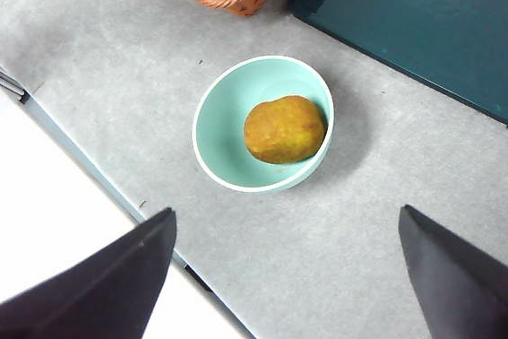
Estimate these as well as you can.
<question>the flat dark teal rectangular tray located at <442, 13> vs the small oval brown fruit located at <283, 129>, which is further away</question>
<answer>the flat dark teal rectangular tray</answer>
